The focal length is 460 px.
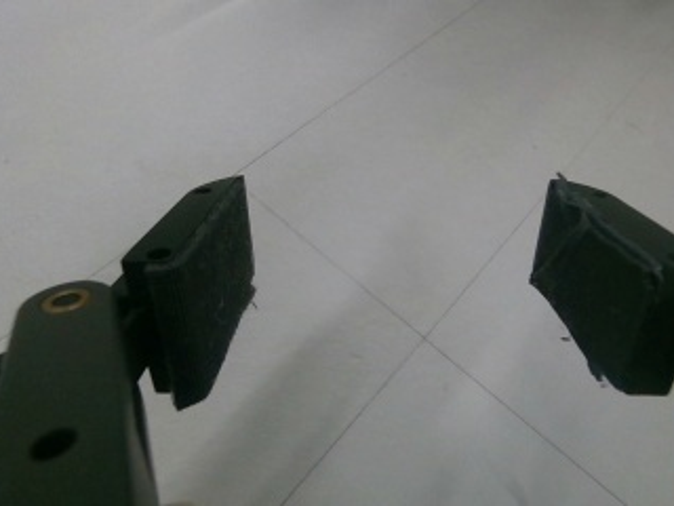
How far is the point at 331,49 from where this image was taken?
0.217 meters

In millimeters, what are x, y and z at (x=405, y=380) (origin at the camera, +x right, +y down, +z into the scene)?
(21, 39, 138)

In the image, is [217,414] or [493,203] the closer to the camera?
[217,414]

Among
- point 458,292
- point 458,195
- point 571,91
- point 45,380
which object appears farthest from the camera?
point 571,91

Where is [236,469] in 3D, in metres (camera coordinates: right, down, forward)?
(-0.027, 0.059, 0.125)

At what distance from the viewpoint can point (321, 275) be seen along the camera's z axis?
0.156 m

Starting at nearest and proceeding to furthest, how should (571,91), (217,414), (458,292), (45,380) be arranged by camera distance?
(45,380)
(217,414)
(458,292)
(571,91)

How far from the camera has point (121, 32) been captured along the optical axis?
21.8 centimetres

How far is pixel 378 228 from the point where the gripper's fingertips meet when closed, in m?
0.060

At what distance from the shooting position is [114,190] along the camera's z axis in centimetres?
17.2

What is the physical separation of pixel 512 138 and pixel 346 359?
0.393 ft

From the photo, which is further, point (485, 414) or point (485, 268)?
point (485, 268)

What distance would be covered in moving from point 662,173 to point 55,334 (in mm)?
218

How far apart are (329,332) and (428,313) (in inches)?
1.31

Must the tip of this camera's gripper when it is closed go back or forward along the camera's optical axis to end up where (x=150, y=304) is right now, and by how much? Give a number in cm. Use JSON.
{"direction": "back", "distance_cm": 2.8}

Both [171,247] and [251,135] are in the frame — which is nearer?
[171,247]

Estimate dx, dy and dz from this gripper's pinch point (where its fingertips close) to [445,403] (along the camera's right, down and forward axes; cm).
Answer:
(2.1, 5.0, 2.8)

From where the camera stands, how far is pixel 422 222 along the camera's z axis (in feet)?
0.553

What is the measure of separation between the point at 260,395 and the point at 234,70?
5.69 inches

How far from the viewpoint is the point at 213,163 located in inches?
7.08

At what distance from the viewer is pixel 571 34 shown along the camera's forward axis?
0.756ft

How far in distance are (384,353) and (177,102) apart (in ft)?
0.446

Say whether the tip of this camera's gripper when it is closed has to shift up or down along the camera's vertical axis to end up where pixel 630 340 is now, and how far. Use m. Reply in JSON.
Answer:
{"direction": "down", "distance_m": 0.020}

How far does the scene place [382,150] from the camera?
186mm

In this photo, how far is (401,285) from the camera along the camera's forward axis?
15.5 cm

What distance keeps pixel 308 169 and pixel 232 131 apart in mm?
36

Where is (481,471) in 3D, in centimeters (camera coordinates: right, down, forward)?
(4.1, 6.1, 12.6)
